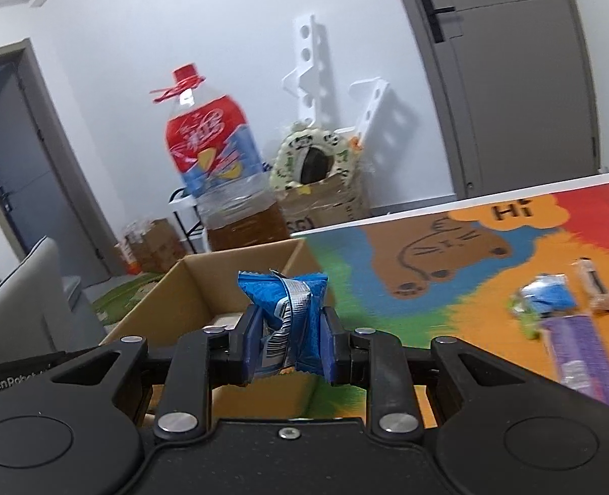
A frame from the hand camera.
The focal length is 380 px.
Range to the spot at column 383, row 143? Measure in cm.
187.2 cm.

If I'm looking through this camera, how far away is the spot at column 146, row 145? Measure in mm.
2306 mm.

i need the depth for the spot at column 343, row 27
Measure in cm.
160.7 cm.

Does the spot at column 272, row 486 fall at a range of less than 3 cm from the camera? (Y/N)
N.

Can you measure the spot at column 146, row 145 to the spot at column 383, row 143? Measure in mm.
1539 mm.

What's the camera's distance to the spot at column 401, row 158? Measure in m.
1.891 m.

